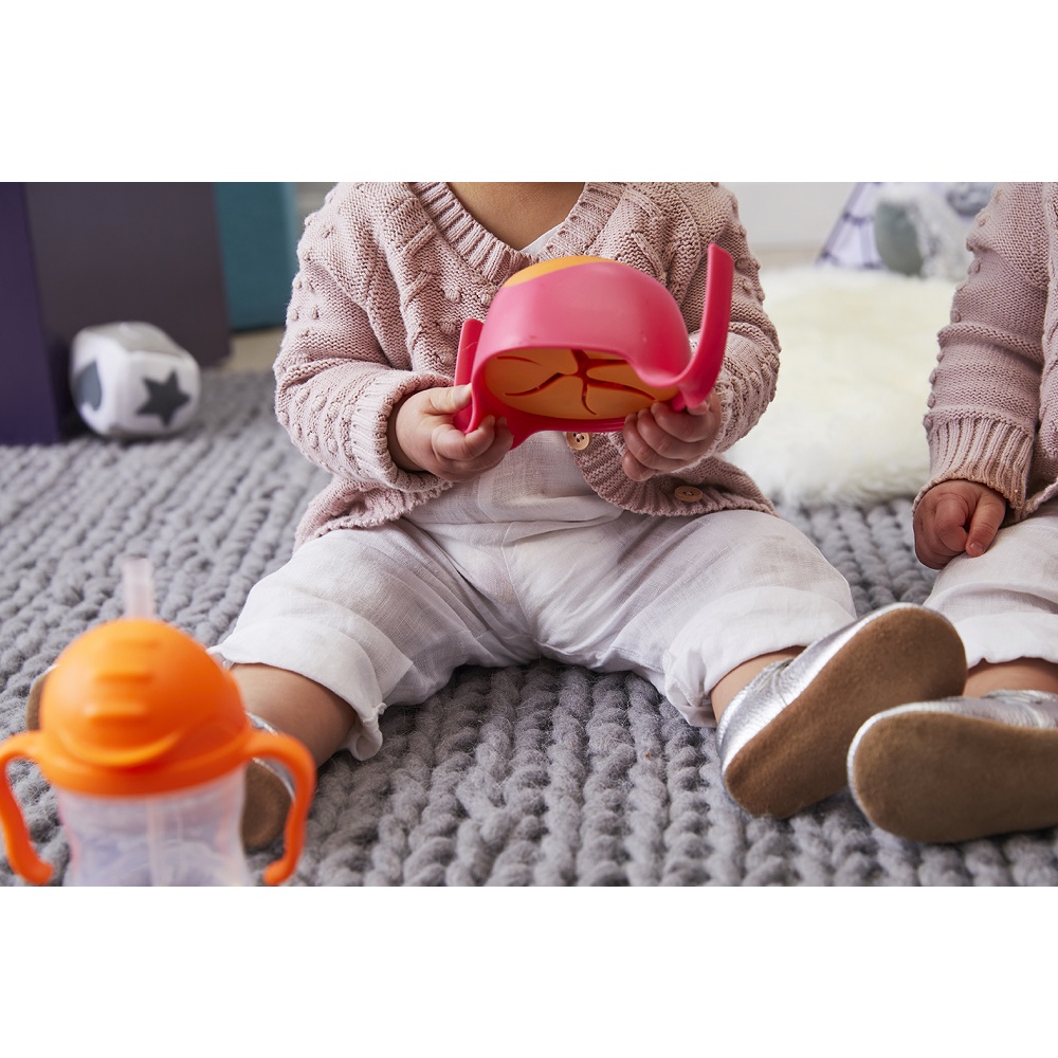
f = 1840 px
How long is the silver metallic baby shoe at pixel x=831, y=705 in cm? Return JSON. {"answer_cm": 11.8}
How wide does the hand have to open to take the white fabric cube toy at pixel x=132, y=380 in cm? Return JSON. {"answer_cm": 9.0}
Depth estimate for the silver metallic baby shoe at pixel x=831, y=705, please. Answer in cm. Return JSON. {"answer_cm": 78.9}
